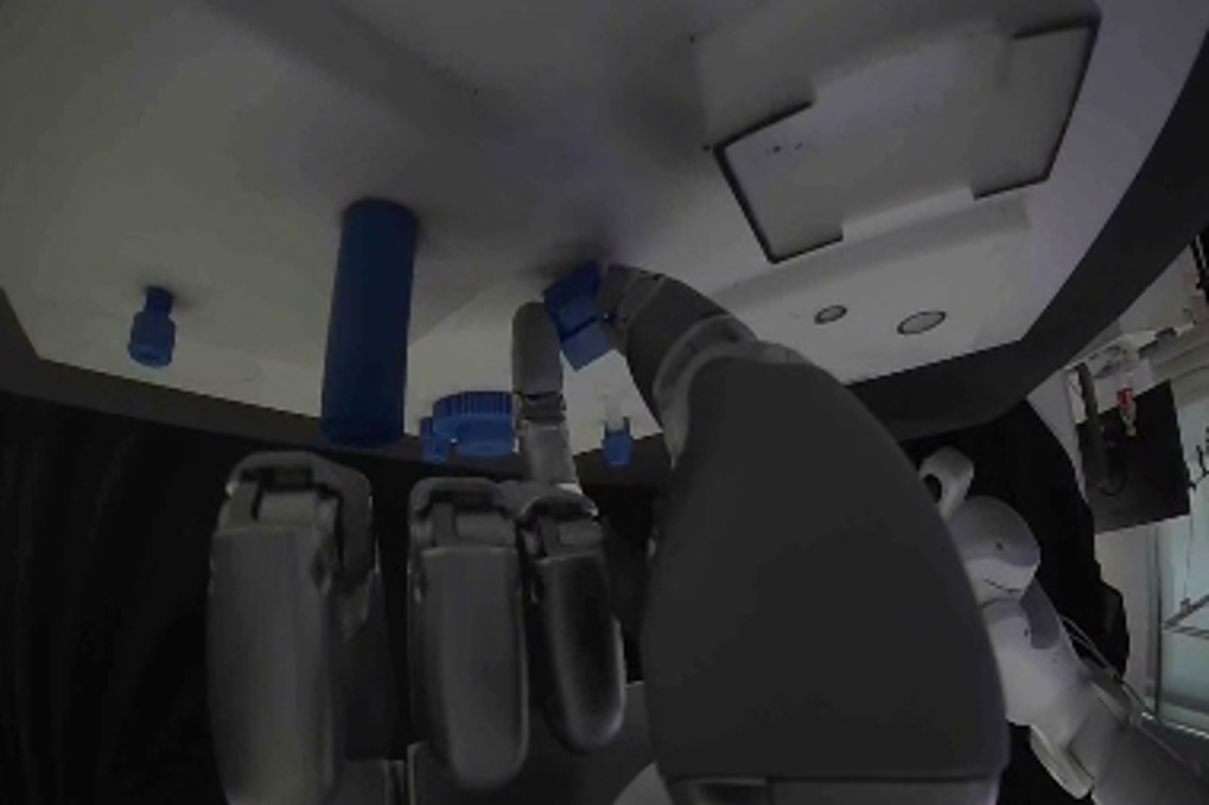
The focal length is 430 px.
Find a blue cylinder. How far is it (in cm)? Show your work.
Pixel: (373, 281)
Opposite edges: (360, 443), (377, 202)
Apparent size = √((377 − 360)² + (443 − 202)²) = 242 px
True size ≈ 3.7 cm
Distance from the camera = focal length × true size ÷ apparent size = 430 × 3.7 ÷ 242 = 6.6 cm
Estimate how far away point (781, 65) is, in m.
0.052
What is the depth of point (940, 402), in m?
0.341
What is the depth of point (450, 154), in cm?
6.5
